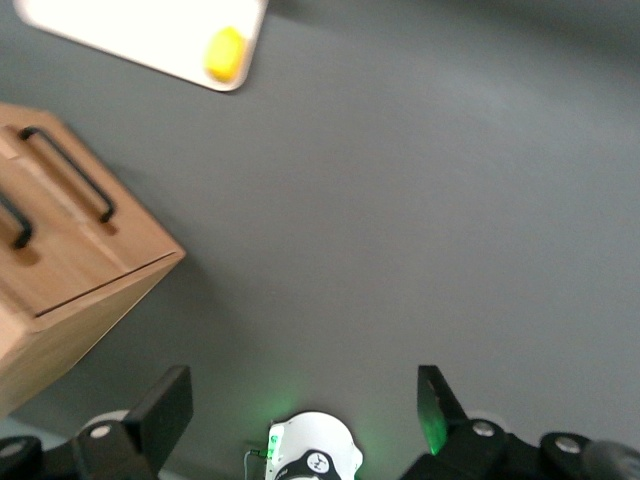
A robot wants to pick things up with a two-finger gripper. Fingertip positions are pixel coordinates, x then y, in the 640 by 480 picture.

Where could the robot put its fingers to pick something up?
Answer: [[204, 49], [245, 79]]

